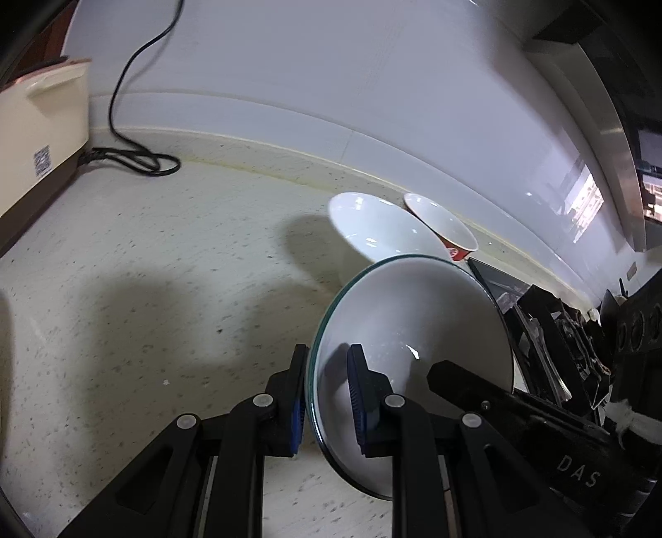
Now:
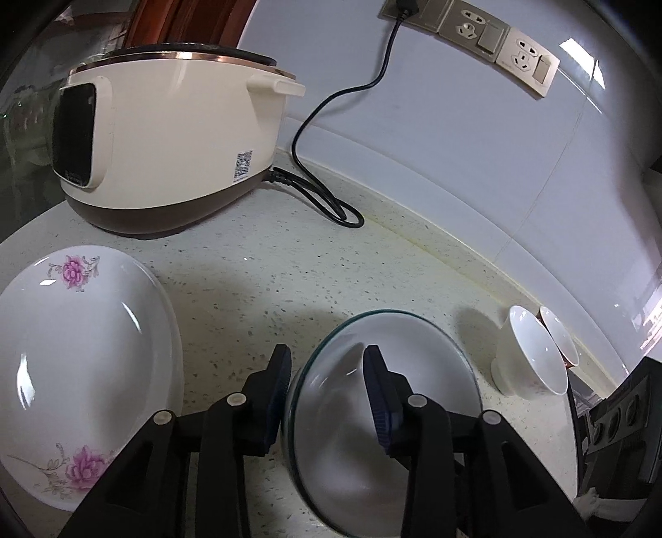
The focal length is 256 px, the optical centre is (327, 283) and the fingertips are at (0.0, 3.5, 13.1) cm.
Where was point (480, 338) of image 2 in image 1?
[320, 244]
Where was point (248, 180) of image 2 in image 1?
[54, 171]
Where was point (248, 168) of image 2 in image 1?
[50, 161]
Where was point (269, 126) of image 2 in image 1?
[63, 115]
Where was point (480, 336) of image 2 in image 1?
[319, 242]
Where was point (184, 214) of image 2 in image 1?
[7, 230]
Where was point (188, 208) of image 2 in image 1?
[7, 222]
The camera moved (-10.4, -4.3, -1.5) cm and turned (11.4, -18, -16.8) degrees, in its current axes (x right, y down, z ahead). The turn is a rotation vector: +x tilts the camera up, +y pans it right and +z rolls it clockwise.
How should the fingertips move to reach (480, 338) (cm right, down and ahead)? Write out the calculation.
In image 1: (320, 244)
Lens distortion: too large to triangulate
Estimated depth ≈ 26.0 cm
Right of the camera ≈ 18.3 cm
Down from the camera ≈ 6.6 cm
Offset = (right, down, depth) − fingertips = (18.3, 6.6, 26.0) − (0.0, 3.5, 13.1) = (18.3, 3.1, 12.9) cm
Between the fingers? no
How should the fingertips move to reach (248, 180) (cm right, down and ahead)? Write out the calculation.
In image 1: (54, 171)
Lens distortion: too large to triangulate
Estimated depth ≈ 24.3 cm
Right of the camera ≈ -8.2 cm
Down from the camera ≈ -10.8 cm
Offset = (right, down, depth) − fingertips = (-8.2, -10.8, 24.3) − (0.0, 3.5, 13.1) = (-8.2, -14.3, 11.2) cm
Between the fingers? no
